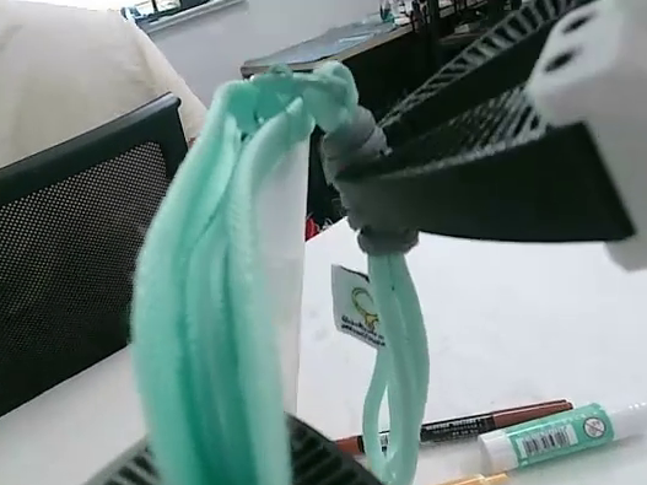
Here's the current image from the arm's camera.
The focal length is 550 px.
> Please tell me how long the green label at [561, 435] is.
5 cm
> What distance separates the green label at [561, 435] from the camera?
27 cm
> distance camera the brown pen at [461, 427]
30 cm
